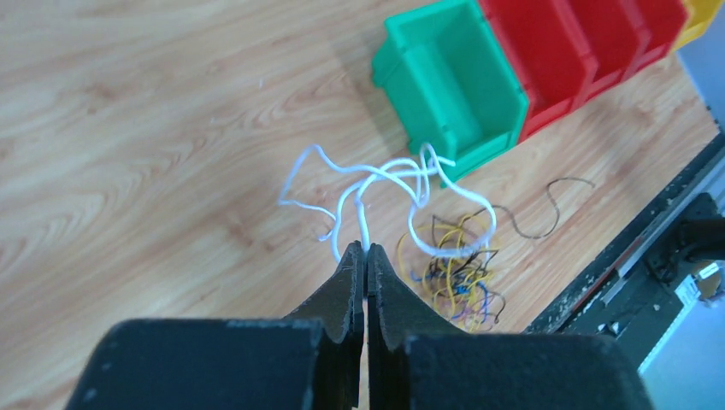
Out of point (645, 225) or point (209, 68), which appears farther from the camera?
point (645, 225)

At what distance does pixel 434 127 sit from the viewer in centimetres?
37.6

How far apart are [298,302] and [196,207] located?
0.450 feet

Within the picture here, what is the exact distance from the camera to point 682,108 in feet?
2.08

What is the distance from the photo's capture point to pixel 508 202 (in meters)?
0.48

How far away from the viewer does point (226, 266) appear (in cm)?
35.6

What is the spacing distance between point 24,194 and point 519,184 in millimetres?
524

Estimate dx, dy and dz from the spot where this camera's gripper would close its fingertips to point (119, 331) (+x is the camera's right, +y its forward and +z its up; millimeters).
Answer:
(-22, -115, 6)

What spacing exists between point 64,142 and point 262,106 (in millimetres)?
178

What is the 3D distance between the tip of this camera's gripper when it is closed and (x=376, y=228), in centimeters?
26.4

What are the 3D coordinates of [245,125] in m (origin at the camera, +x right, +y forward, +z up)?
(-0.127, 0.381, 0.085)

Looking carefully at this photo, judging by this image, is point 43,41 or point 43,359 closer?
point 43,359

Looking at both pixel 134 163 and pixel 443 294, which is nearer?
pixel 134 163

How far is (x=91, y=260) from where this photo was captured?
320 millimetres

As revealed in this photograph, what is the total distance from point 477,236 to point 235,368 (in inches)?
17.68

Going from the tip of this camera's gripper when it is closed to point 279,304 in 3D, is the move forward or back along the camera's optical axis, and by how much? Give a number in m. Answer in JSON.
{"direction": "forward", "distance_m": 0.218}

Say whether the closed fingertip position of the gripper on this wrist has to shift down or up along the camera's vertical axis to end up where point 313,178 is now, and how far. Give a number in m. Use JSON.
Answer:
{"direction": "up", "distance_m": 0.049}

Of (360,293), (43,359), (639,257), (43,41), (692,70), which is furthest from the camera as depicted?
(692,70)

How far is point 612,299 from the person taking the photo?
1.684 ft

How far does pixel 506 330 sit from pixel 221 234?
0.35 metres

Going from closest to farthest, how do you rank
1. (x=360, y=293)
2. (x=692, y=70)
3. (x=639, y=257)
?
(x=360, y=293) < (x=639, y=257) < (x=692, y=70)

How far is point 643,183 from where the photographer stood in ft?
1.88

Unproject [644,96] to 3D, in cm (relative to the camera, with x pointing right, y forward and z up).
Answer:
(45.4, 60.3, 18.6)

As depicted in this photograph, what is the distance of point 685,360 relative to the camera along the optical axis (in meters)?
0.54

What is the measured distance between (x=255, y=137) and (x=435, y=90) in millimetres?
228

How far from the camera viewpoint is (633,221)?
553 mm

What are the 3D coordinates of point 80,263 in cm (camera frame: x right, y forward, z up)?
(-25.0, 31.7, -4.8)
